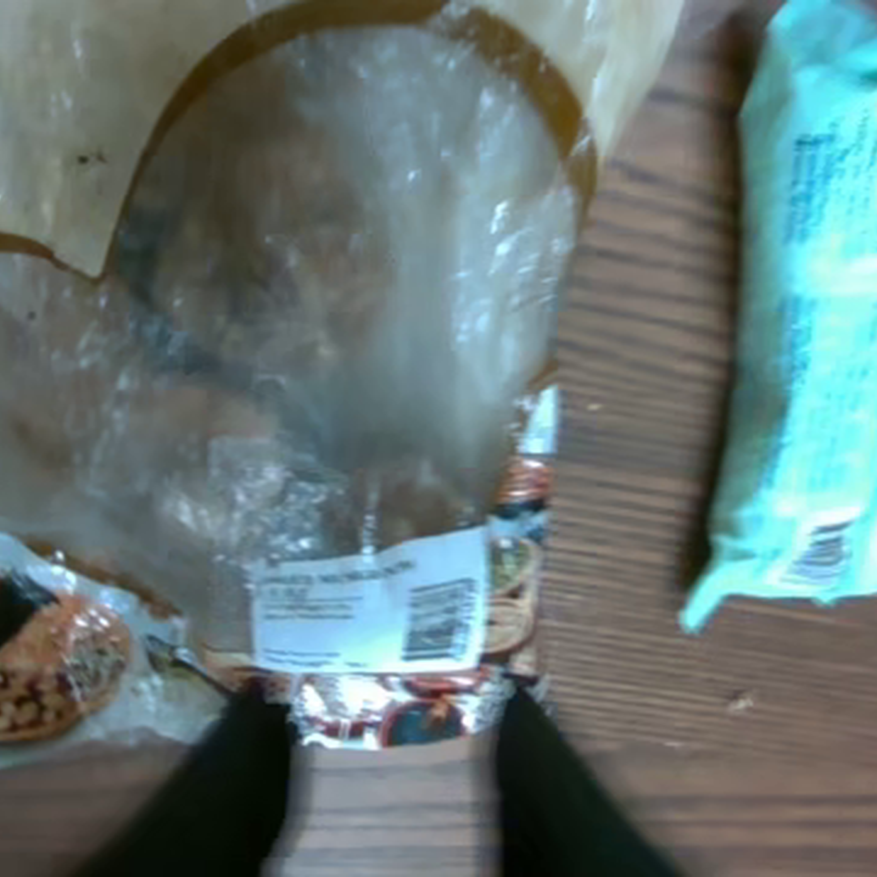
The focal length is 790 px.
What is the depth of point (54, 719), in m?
0.180
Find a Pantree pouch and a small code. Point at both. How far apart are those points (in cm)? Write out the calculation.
Pantree pouch: pixel (235, 198), depth ≈ 12.1 cm
Small code: pixel (442, 600), depth ≈ 16.6 cm
Gap across the image ≈ 7.9 cm
Depth gap = 16.6 - 12.1 = 4.5 cm
Distance = √(gap across the image² + depth gap²) = √(7.9² + 4.5²) = 9.1 cm
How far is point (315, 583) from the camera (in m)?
0.158
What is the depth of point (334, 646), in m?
0.171
